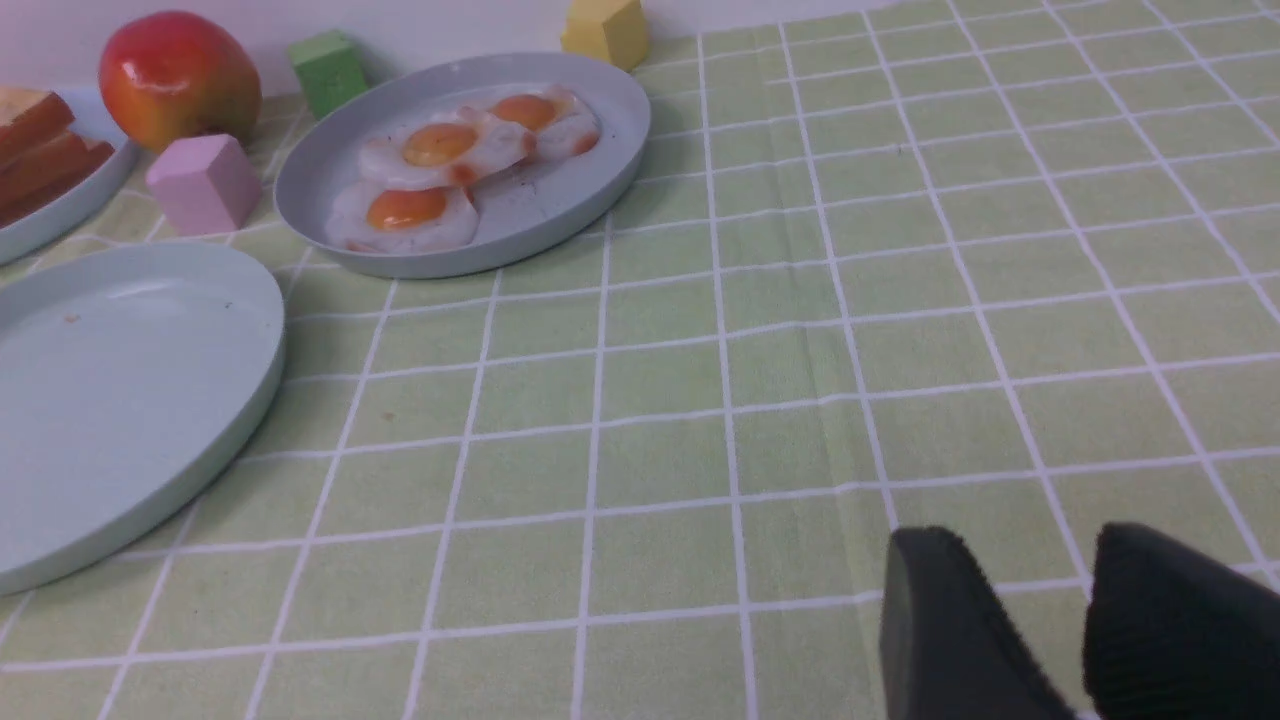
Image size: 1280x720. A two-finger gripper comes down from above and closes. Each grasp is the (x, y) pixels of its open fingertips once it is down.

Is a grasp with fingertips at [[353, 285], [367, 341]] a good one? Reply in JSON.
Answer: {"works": false, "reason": "finger_hits_object"}

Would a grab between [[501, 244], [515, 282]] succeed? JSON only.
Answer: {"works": true}

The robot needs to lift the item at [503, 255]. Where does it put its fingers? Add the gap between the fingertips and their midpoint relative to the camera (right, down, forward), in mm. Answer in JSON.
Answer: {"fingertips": [[472, 237], [491, 307]], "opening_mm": 54, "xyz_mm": [-77, -46, 393]}

